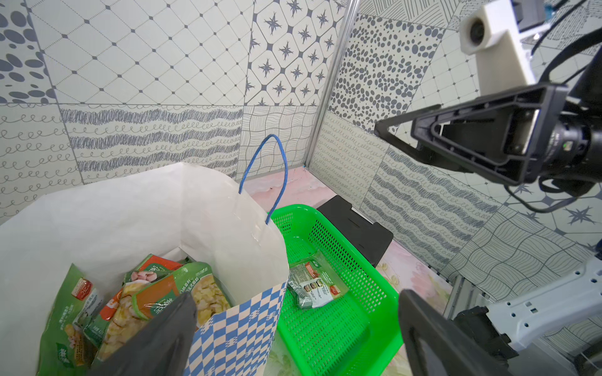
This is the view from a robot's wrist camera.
The sideways correction needed to align the end effector with the bag @ [176, 208] is 0.219 meters left.
